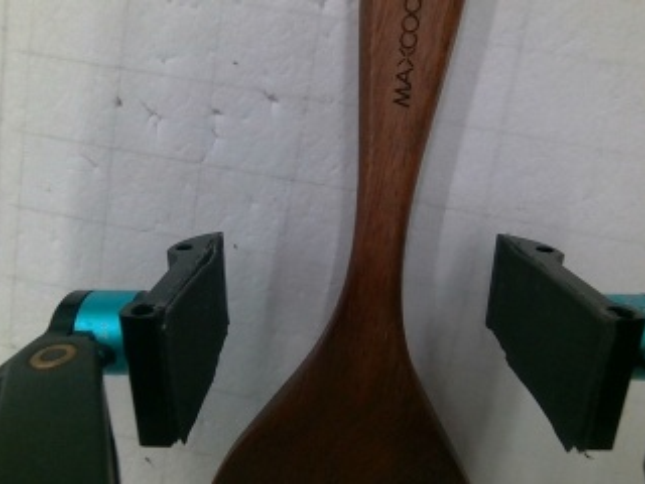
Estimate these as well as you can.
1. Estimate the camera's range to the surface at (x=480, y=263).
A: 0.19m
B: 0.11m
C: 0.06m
B
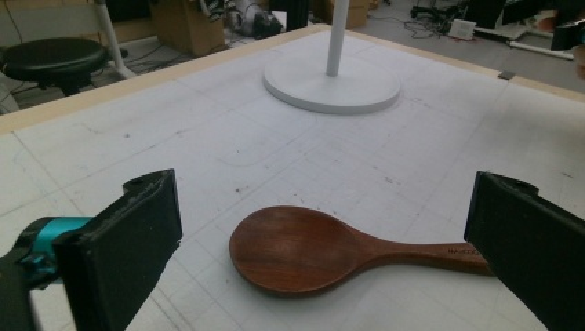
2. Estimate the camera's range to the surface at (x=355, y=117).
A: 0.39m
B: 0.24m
A
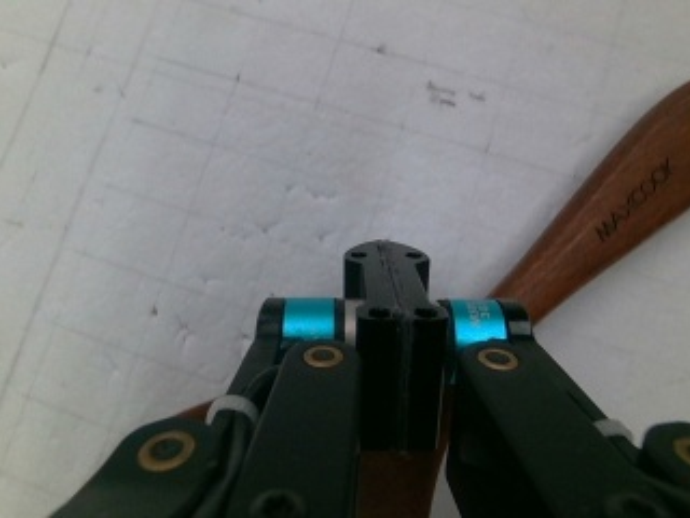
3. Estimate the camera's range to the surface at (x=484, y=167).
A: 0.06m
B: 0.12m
B
